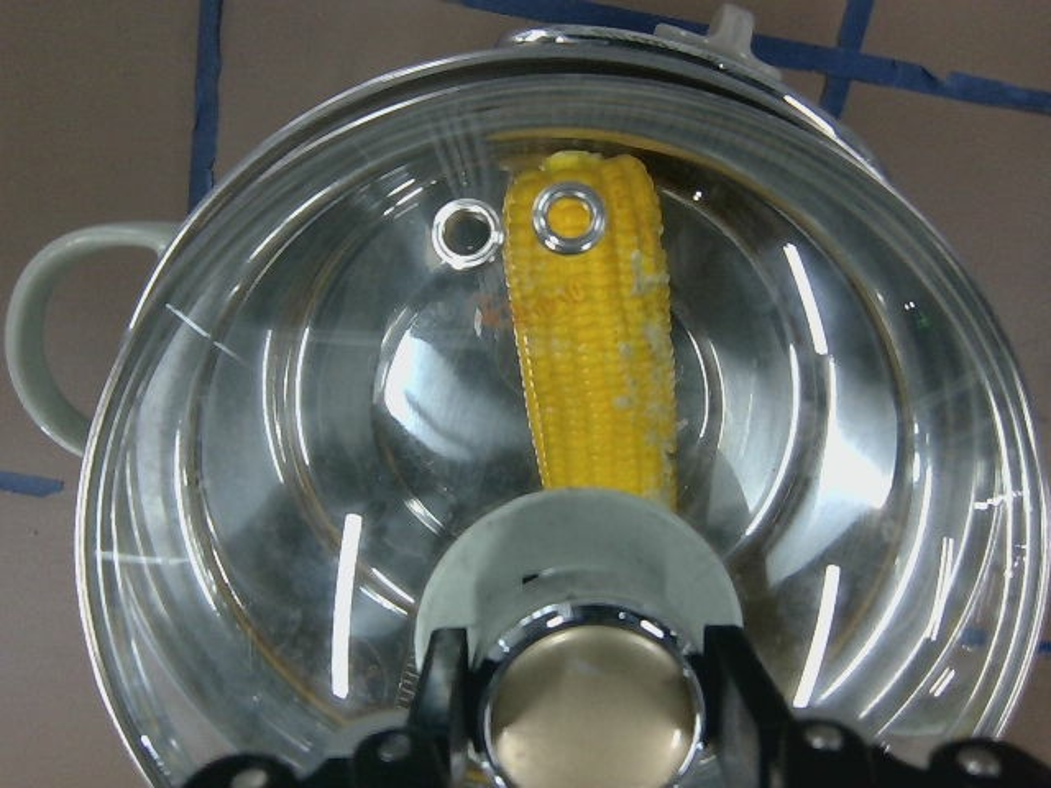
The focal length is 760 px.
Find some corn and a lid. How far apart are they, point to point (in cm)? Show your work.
Corn: at (588, 311), depth ≈ 22.8 cm
Lid: at (316, 378), depth ≈ 25.1 cm
Gap across the image ≈ 9.0 cm
Depth gap = 25.1 − 22.8 = 2.3 cm
Distance = √(gap across the image² + depth gap²) = √(9.0² + 2.3²) = 9.3 cm
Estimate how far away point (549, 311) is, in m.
0.230
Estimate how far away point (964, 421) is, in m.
0.197
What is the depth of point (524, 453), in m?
0.297
